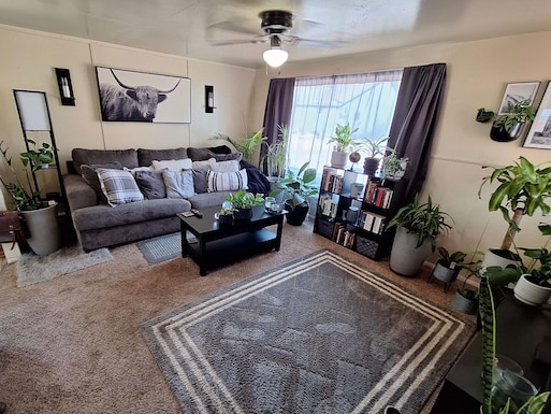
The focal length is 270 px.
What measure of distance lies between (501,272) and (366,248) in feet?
4.24

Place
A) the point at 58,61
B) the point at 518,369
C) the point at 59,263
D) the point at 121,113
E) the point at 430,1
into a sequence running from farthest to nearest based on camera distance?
the point at 121,113 > the point at 58,61 > the point at 59,263 > the point at 430,1 > the point at 518,369

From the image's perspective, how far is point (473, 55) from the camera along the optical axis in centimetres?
256

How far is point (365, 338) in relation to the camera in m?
1.94

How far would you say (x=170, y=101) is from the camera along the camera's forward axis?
146 inches

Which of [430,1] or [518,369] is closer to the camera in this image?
[518,369]

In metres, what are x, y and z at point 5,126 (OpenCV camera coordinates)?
(-2.87, -0.86, 2.64)

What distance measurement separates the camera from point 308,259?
292 centimetres

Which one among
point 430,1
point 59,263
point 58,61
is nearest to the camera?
point 430,1

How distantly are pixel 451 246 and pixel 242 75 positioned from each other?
12.2 feet

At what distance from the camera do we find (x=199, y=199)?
3270 mm

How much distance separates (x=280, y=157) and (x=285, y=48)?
1.47 meters

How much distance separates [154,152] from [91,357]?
262 centimetres

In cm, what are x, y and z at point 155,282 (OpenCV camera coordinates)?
(-107, 67, 225)

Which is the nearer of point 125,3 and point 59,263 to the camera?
point 125,3

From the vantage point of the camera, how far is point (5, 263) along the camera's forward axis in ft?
7.49

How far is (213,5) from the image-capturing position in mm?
1882

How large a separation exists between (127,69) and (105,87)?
36 centimetres

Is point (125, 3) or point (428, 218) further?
point (428, 218)

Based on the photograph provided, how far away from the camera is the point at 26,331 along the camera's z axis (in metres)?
1.61

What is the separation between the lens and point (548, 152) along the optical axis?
233 centimetres

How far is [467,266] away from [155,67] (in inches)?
167

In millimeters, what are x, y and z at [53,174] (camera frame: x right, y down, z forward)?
(-2639, -380, 2968)
